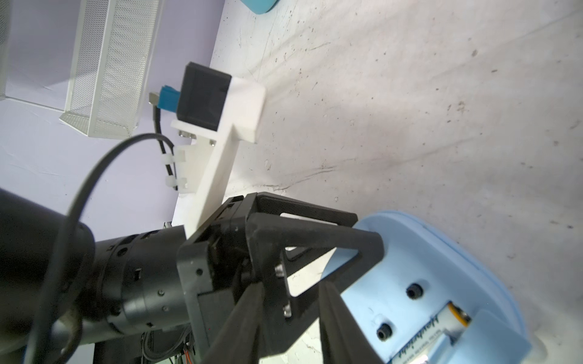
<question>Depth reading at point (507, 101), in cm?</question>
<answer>12.0 centimeters</answer>
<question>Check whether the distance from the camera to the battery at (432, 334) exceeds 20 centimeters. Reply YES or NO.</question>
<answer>NO</answer>
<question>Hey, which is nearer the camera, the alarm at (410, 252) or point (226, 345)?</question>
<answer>Point (226, 345)</answer>
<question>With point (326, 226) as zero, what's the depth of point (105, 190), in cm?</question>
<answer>37.8 centimeters</answer>
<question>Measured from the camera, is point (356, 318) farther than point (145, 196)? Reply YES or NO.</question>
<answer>NO</answer>
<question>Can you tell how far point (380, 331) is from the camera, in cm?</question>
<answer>11.7 centimeters</answer>
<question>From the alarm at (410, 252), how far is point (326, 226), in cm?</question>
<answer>4.8 centimeters</answer>
